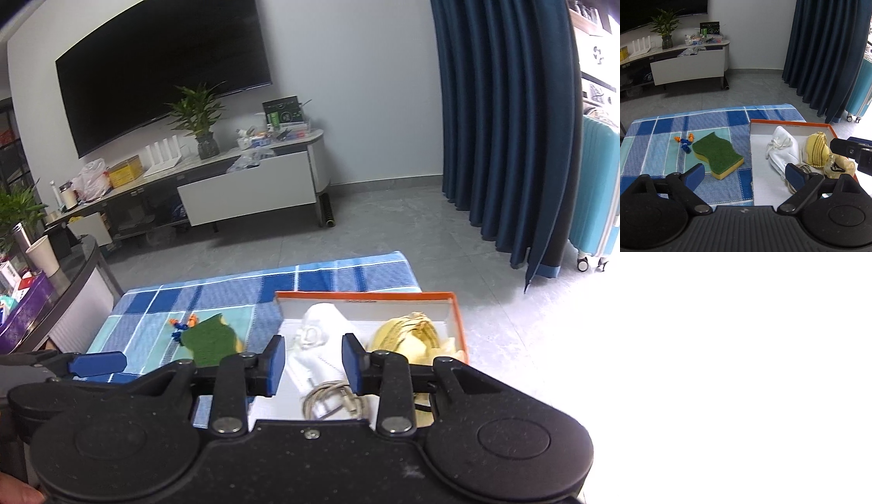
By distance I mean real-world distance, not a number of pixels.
### Give an estimate of the distance between the spot at (171, 277) and the spot at (321, 162).
0.94 m.

### If I'm looking through this camera, how far away is the spot at (274, 166)?
1.15 m.

### How far from the camera would you say the spot at (237, 147) is?
1.37 m.

### The spot at (171, 277) is less than 2.1 m from camera, true?
Yes.

### depth from camera for the spot at (181, 67)
1.15 m.

